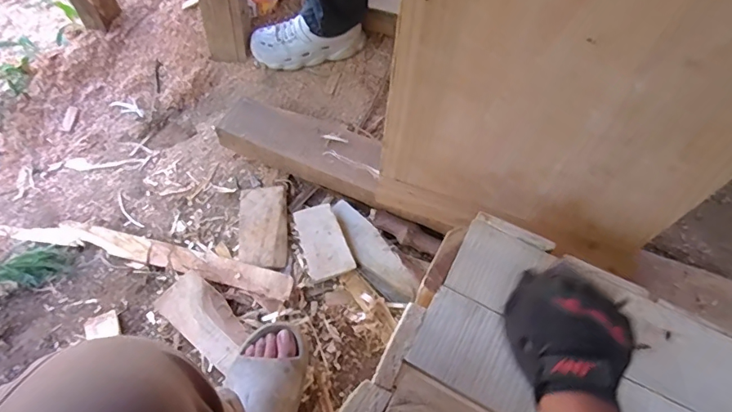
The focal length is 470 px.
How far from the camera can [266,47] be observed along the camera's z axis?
1.150m

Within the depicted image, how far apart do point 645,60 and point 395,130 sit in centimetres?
34.8

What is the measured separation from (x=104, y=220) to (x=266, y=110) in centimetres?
43.4

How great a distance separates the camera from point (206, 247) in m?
0.934

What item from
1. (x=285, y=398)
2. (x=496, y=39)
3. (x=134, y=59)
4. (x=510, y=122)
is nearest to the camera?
(x=496, y=39)

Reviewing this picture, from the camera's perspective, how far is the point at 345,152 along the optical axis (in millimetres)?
961

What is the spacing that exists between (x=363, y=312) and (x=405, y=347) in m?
0.404

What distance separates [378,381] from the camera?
0.450 meters

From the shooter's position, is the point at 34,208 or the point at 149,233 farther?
the point at 34,208

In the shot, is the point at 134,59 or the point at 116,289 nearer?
the point at 116,289

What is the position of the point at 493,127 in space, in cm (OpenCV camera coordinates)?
(17.5, -10.9, 65.4)

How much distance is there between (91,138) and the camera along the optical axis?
4.118ft

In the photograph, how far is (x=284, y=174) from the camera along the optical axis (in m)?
0.984

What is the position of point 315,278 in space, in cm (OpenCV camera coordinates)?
(-9.4, 13.5, 88.2)

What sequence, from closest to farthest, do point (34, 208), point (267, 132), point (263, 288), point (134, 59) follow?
point (263, 288), point (267, 132), point (34, 208), point (134, 59)

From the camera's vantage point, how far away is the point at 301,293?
2.877ft

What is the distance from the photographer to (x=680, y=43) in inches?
18.91

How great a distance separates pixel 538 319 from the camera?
16.15 inches

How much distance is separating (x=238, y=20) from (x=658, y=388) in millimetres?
1069

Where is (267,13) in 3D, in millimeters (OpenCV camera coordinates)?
(-254, -496, 1220)

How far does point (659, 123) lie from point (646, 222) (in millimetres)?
210

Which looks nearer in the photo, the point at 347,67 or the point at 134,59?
the point at 347,67

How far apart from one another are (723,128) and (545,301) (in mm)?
328
